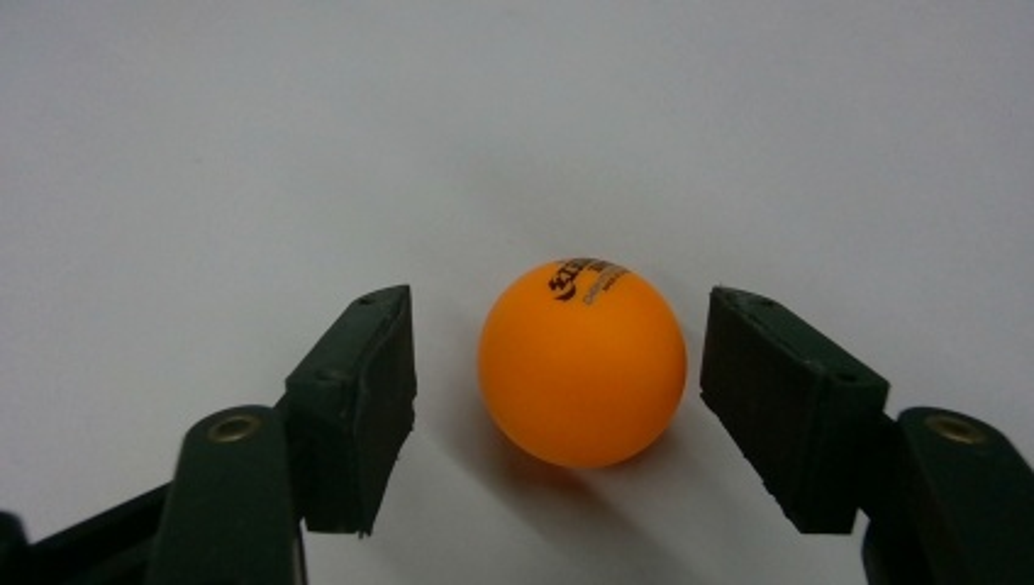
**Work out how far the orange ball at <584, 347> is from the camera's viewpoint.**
8.7 centimetres

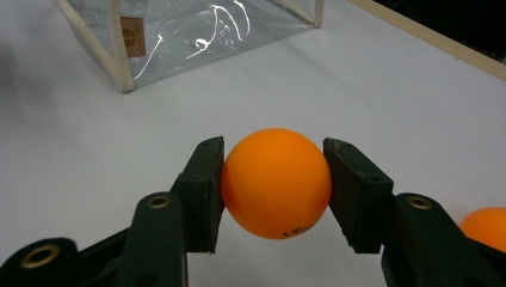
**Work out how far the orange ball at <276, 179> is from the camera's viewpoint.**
7.2 centimetres

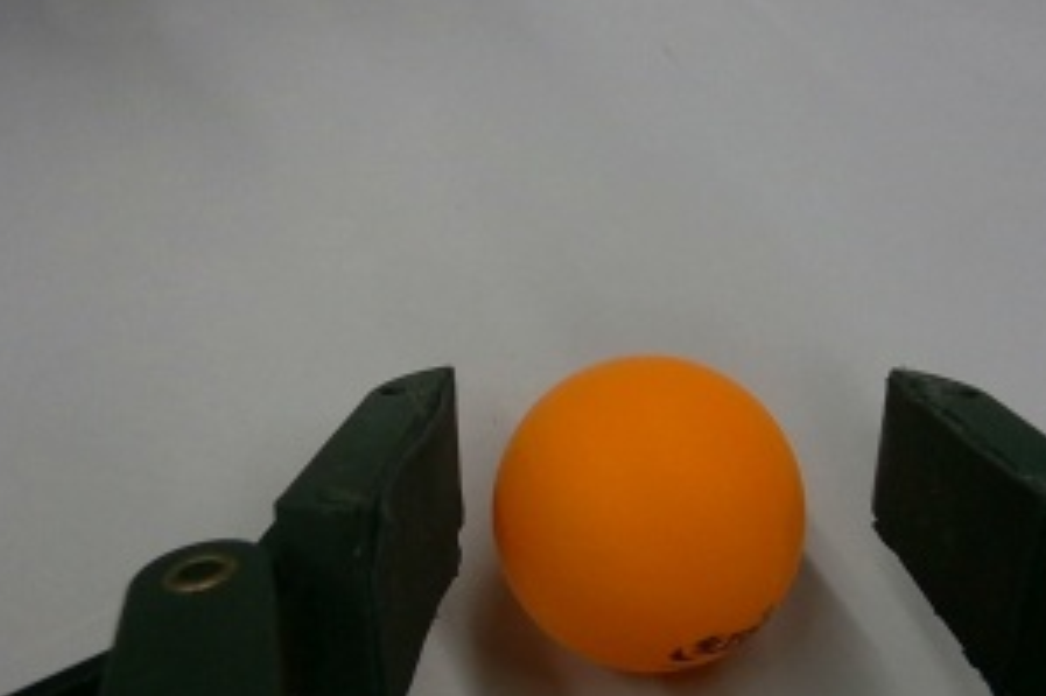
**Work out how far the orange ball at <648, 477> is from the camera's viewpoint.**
8.4 centimetres

